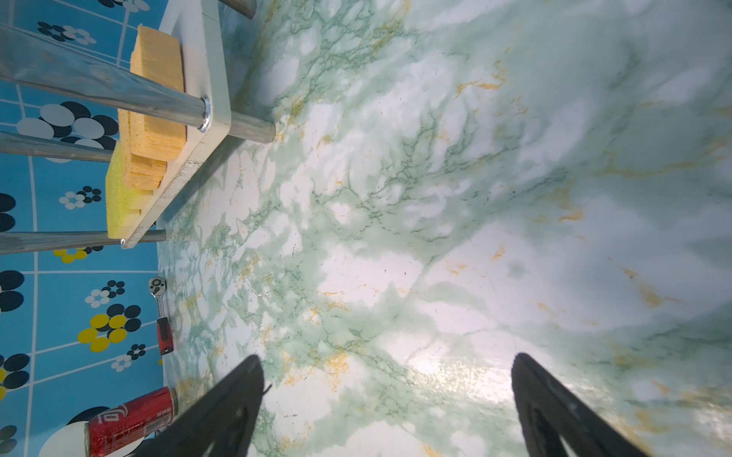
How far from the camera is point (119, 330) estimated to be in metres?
0.592

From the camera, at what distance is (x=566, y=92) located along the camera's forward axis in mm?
125

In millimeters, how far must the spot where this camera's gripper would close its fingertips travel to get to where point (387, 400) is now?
122

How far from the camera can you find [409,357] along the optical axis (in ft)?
0.587

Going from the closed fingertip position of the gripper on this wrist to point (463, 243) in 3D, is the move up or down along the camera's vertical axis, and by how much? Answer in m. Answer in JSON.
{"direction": "up", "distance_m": 0.038}

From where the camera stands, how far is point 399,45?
0.184 meters

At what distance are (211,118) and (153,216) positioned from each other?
271 mm

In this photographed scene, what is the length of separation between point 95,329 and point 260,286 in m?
0.578

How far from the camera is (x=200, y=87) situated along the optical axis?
9.64 inches

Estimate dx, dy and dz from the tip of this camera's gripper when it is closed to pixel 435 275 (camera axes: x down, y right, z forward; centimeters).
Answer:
(-1.7, 3.3, 7.2)

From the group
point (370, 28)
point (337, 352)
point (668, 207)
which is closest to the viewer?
point (668, 207)

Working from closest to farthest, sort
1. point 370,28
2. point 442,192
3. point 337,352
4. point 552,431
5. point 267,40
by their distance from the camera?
1. point 552,431
2. point 442,192
3. point 370,28
4. point 337,352
5. point 267,40

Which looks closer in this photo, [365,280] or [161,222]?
[365,280]

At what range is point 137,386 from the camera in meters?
0.599

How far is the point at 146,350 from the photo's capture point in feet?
2.030

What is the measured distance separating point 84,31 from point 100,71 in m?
0.572

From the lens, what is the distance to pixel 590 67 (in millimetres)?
119

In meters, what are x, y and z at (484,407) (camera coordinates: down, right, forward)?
(0.101, 0.056, 0.148)

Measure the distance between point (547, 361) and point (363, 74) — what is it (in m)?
0.217

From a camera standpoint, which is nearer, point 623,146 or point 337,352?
point 623,146

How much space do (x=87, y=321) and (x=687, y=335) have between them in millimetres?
913

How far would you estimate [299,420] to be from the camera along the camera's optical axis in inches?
10.20

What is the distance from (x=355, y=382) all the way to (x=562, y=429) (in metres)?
0.179

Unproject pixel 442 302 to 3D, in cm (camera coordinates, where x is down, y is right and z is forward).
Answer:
(4.9, 3.6, 16.4)

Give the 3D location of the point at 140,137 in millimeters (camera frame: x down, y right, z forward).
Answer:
(-80, -250, 260)

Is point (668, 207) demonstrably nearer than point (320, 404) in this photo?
Yes

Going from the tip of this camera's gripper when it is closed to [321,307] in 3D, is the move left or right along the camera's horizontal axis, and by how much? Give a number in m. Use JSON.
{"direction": "left", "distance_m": 0.058}
